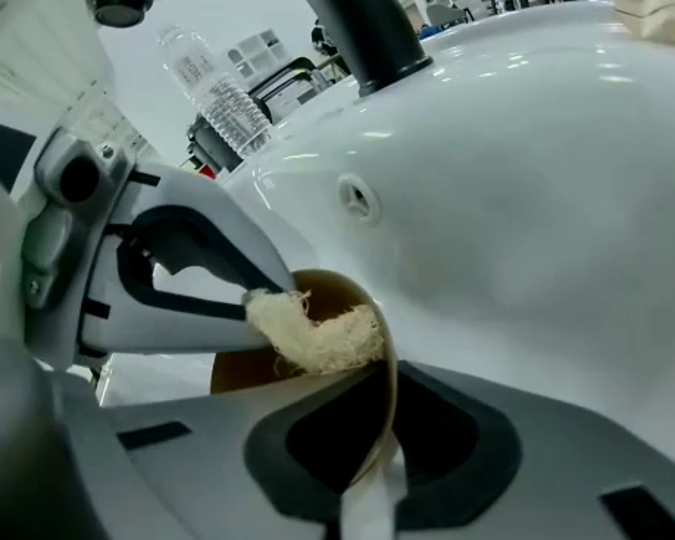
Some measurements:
**distance camera the surface at 350,227
Tell me briefly.**
12.0 cm.

**So how far away from us is the surface at 471,272 in this picture? Tell me briefly.**
Roughly 7.2 cm from the viewpoint.

**The surface at 458,69 — depth? Tell me briefly.**
That's 5.5 cm.

**Looking at this photo, is the surface at 456,122 farther from the camera than the surface at 427,206?**
no

**Is the surface at 537,219 further away from the camera than the surface at 324,159?**
no

